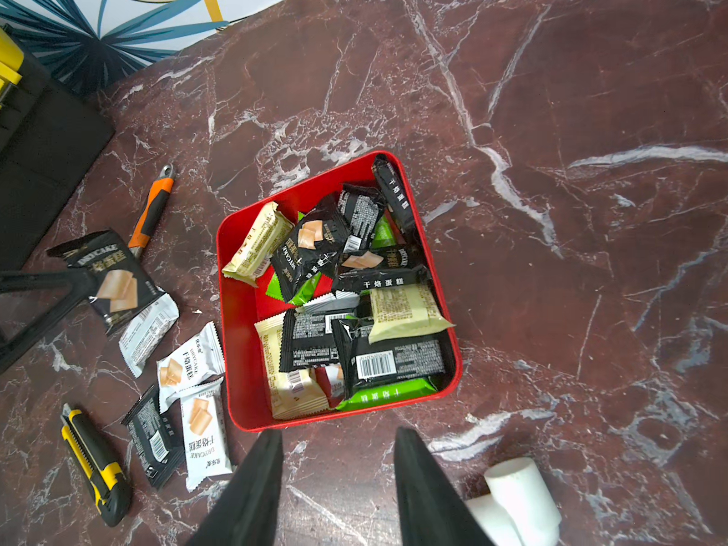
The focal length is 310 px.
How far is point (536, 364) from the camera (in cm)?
23.1
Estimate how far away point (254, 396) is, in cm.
28.4
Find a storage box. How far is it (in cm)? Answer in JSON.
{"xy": [245, 304], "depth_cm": 31.1}
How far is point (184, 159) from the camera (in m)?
0.435
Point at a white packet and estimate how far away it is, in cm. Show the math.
Location: (196, 361)
Opposite edges: (175, 349), (198, 385)
Apparent size = sqrt((198 - 175)^2 + (385 - 349)^2) = 43 px
Real size: about 4.7 cm
Distance from the camera = focal length * real size / apparent size = 310 * 4.7 / 43 = 33.9 cm
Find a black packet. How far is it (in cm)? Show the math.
Location: (157, 438)
Opposite edges: (137, 400), (172, 472)
Apparent size = sqrt((172 - 137)^2 + (472 - 400)^2) = 80 px
Real size: about 8.5 cm
Distance from the camera = focal length * real size / apparent size = 310 * 8.5 / 80 = 32.9 cm
